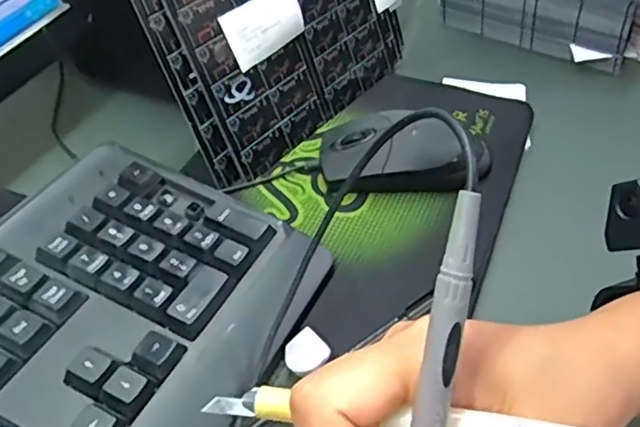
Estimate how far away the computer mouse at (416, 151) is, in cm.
40.8
